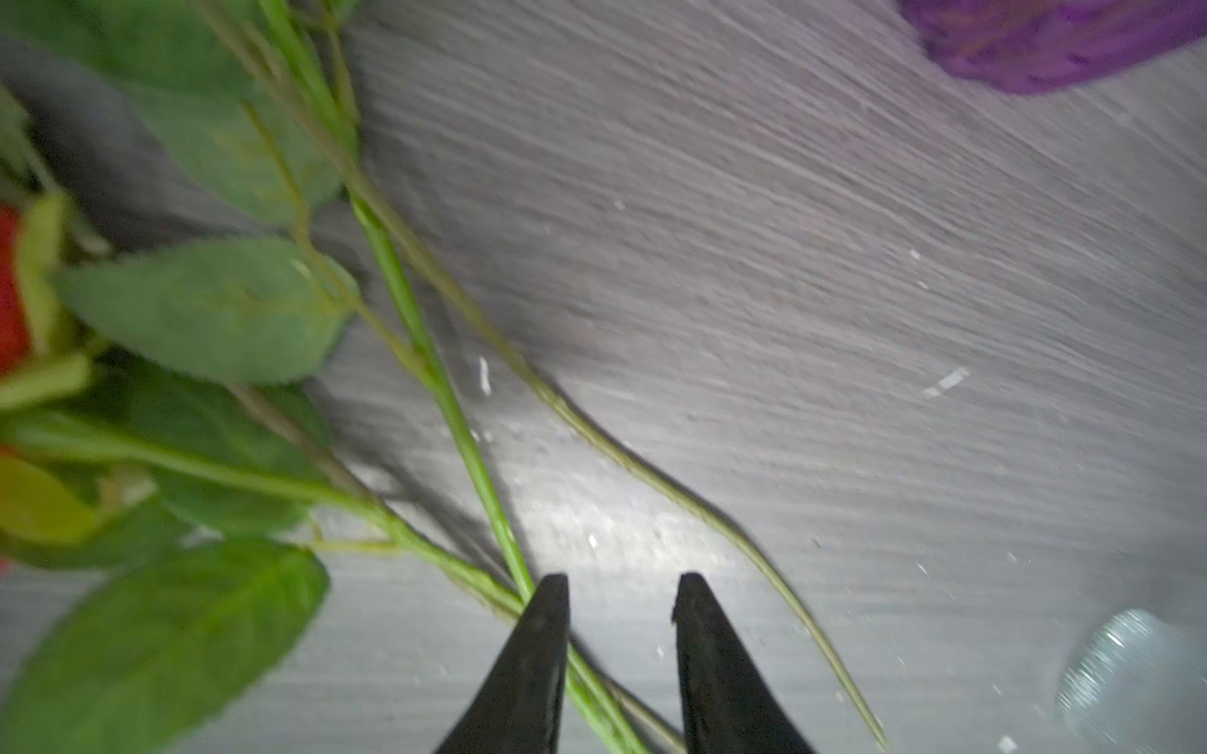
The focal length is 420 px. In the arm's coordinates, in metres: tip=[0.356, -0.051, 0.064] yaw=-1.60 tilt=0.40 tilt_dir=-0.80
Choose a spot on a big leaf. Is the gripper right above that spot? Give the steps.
Big leaf: at (228, 310)
Where the gripper would land: (574, 496)
Offset right in the image: about -0.082 m
Offset up in the image: about 0.061 m
Image right, in the arm's axes = (cos(yaw), sin(yaw)) = (cos(-1.60), sin(-1.60)) = (-0.029, -1.000)
Image up, in the arm's axes = (-sin(yaw), cos(yaw)) = (1.000, -0.029)
Move = offset right * image right + offset up * image up = -0.082 * (-0.029, -1.000) + 0.061 * (1.000, -0.029) = (0.063, 0.080) m
New position = tip + move = (0.356, -0.051) + (0.063, 0.080) = (0.419, 0.029) m
Distance to move = sqrt(0.063^2 + 0.080^2) = 0.102 m
Lined up (within 0.02 m)? 0.102 >= 0.02, so no
